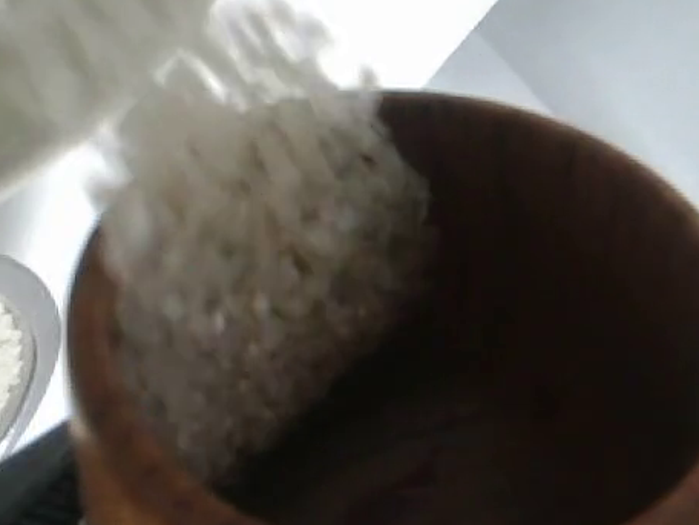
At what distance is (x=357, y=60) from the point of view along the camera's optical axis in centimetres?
33.5

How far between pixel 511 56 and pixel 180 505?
52.4 centimetres

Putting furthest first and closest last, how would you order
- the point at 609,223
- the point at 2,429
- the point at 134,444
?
the point at 2,429 > the point at 609,223 > the point at 134,444

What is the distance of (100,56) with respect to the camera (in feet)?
0.38

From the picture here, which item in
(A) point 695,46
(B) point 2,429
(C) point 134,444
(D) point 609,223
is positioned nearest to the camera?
(C) point 134,444

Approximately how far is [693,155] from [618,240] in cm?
46.4

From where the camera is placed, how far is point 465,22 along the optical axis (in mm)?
429

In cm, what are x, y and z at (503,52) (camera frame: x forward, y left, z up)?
(54.2, -11.1, 15.0)

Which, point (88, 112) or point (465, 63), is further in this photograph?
point (465, 63)

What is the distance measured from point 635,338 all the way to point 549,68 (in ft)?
1.55

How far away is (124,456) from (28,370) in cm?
17.9

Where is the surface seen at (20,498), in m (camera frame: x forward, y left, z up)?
(0.083, 0.035, -0.025)

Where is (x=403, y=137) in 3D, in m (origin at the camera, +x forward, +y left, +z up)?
(0.110, -0.008, 0.018)

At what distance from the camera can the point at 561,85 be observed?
53.5 cm

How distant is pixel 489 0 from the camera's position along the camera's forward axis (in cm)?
43.6

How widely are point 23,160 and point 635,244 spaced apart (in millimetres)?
90

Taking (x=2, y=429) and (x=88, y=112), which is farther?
(x=2, y=429)

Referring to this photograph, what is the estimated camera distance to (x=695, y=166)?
51.1 centimetres

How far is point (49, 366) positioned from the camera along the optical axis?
236 millimetres

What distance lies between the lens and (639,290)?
98 mm

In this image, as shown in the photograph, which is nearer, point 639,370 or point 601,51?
point 639,370

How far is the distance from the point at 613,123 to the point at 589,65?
0.05 meters

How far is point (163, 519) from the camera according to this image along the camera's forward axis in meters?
0.06
